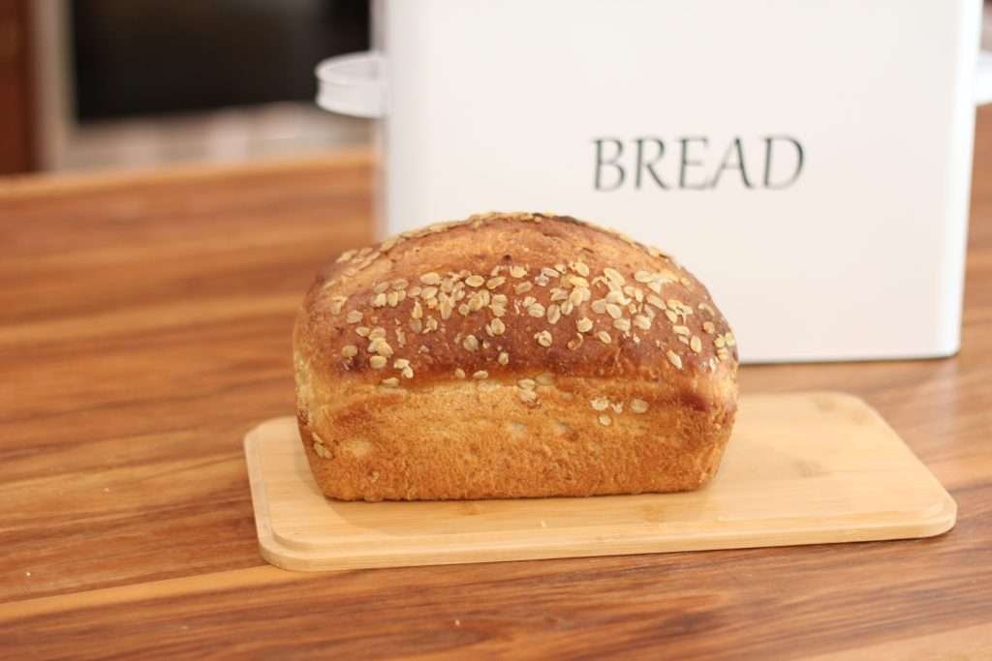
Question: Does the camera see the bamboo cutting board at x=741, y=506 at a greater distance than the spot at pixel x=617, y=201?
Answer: No.

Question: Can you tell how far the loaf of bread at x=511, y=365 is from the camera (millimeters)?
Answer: 1039 mm.

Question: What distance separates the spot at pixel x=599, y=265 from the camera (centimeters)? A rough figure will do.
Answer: 107 cm.

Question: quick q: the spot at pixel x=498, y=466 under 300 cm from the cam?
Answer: Yes.

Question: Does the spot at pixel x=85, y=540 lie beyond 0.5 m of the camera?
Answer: Yes.

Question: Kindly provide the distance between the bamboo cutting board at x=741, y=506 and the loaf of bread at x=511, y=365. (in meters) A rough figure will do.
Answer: 0.13 m.

